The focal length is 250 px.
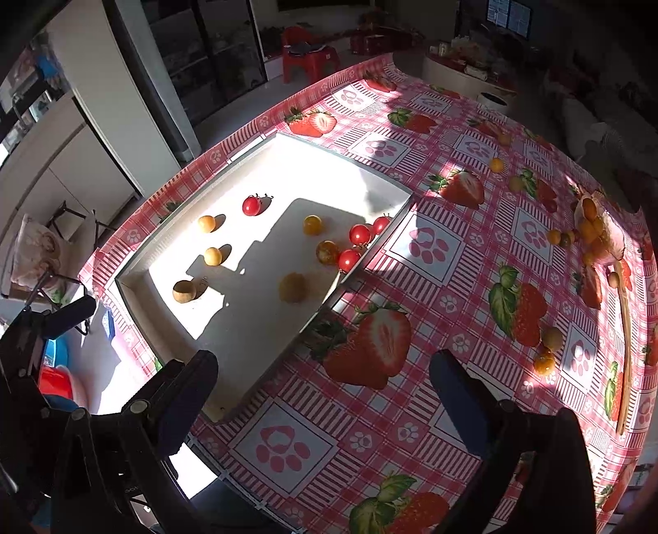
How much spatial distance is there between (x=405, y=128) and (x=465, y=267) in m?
0.265

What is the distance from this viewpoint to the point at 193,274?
250 mm

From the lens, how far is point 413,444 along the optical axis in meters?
0.170

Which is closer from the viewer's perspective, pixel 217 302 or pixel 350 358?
pixel 350 358

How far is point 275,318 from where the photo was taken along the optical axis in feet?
0.735

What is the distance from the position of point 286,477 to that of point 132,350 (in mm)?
210

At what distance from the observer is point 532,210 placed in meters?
0.263

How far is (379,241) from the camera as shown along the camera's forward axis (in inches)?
8.99

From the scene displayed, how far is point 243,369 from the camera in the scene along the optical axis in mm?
206

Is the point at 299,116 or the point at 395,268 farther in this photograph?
the point at 299,116

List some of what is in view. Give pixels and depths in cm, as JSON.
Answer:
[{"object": "table", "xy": [444, 254], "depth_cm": 24.4}]

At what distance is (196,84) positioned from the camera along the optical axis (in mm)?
1175

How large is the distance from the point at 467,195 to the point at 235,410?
353 millimetres

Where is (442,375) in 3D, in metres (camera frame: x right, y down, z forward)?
(0.049, 0.038, 0.090)

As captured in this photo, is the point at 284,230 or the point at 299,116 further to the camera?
the point at 299,116

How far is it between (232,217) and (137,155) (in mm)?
1210

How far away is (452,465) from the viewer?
155mm

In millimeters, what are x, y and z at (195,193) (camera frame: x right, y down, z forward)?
(-152, -105, 263)
